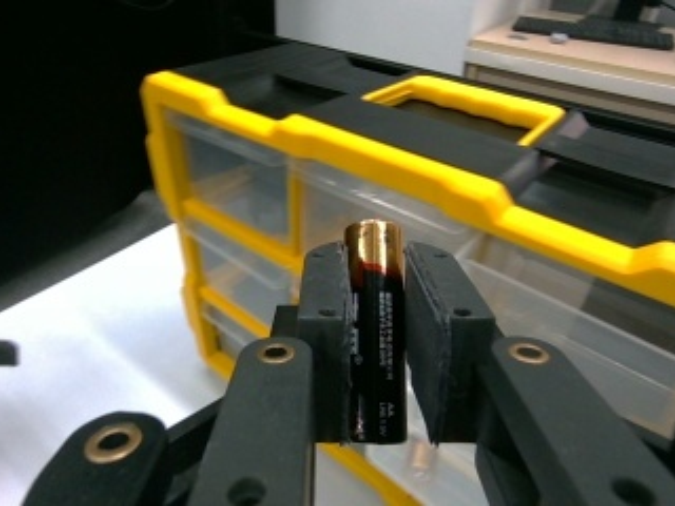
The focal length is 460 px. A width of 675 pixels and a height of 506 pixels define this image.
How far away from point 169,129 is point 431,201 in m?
0.217

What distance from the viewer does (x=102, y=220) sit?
1511 mm

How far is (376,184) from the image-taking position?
0.236 meters

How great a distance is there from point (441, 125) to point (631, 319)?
5.38 inches

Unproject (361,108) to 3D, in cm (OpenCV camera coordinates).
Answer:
(1.5, -8.6, 27.4)

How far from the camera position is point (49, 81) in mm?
1221

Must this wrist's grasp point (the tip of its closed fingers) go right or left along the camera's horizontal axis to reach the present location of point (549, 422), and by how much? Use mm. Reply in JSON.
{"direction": "right", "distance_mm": 17}

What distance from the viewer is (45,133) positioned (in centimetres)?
126.1

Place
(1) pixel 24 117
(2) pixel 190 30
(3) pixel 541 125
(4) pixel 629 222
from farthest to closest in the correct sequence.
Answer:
(2) pixel 190 30, (1) pixel 24 117, (3) pixel 541 125, (4) pixel 629 222

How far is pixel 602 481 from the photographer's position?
0.152 ft

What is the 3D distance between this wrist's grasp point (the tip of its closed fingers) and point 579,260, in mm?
113

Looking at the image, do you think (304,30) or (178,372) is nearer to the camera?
(178,372)

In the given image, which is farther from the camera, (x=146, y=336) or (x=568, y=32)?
(x=568, y=32)

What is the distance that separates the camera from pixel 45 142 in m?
1.268

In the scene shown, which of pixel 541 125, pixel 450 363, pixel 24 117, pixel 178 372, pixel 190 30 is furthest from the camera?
pixel 190 30

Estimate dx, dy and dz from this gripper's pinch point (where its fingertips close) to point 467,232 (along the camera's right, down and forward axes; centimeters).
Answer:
(5.1, -1.6, 9.9)

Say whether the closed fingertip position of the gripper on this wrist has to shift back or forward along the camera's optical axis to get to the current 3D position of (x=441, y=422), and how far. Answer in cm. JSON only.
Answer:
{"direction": "back", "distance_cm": 3.3}

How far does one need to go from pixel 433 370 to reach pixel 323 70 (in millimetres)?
312

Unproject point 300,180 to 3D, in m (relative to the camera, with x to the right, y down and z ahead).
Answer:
(-0.022, -0.044, 0.280)

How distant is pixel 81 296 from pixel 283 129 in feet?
1.537

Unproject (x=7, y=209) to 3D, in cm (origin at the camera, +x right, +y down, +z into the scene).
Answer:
(-91.1, -11.9, 125.5)

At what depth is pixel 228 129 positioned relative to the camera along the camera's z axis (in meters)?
0.287

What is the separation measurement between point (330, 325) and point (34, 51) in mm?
1444

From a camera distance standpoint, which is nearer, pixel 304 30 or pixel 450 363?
pixel 450 363

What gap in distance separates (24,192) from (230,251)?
4.006ft

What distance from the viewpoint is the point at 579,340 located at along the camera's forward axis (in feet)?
0.589

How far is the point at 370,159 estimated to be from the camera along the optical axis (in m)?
0.232
